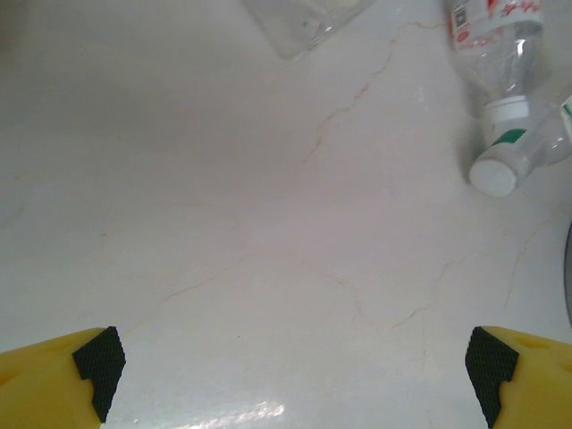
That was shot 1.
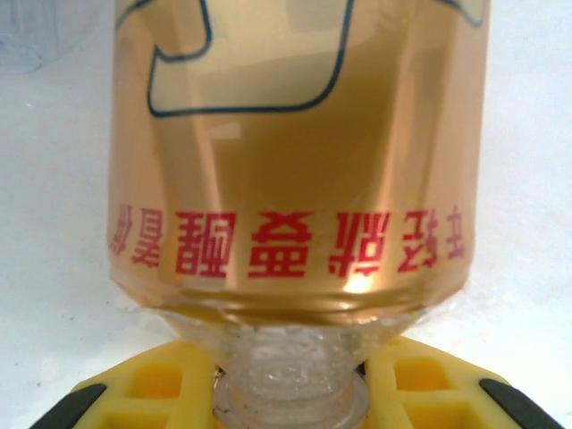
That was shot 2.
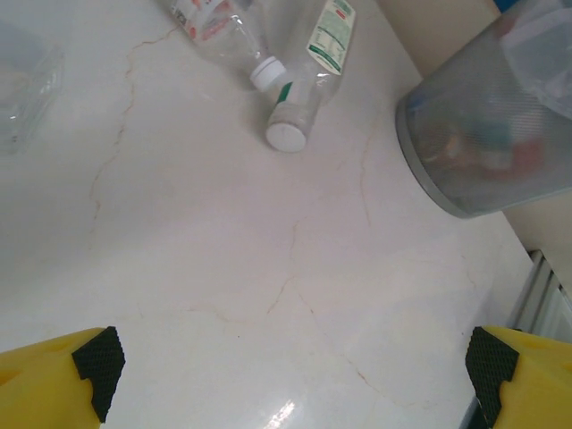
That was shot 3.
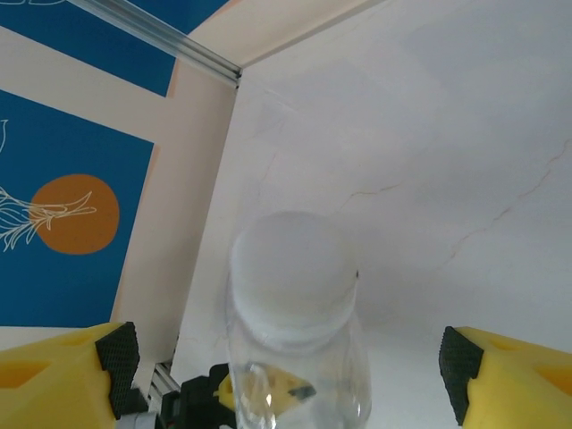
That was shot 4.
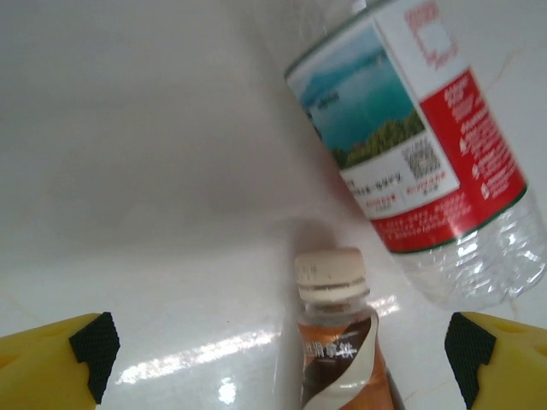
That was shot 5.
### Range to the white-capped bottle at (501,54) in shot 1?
29.1 cm

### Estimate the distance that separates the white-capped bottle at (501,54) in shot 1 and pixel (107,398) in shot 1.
35.2 cm

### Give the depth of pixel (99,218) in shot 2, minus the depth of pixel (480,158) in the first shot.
-19.2 cm

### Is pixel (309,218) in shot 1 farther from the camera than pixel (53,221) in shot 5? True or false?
true

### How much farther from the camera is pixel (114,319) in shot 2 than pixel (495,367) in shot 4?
3.8 cm

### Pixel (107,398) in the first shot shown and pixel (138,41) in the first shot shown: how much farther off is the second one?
9.2 cm

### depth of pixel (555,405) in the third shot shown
6.4 cm

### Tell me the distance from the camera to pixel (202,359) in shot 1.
18.9 cm

